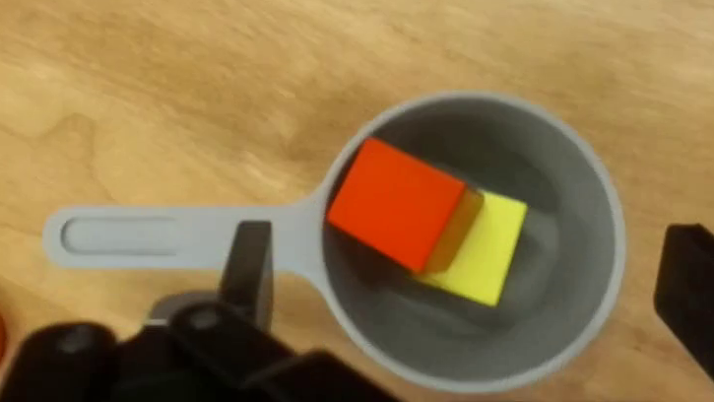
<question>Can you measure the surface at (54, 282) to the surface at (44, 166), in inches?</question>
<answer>1.8 in.</answer>
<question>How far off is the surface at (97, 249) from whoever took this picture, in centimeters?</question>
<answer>21.6 cm.</answer>
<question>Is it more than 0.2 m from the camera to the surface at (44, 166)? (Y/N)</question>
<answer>Y.</answer>
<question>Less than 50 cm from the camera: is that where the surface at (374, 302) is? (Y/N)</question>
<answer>Y.</answer>
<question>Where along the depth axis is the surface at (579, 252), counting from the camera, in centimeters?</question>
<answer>23.0 cm.</answer>
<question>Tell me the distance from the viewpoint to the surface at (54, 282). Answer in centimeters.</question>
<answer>27.4 cm.</answer>
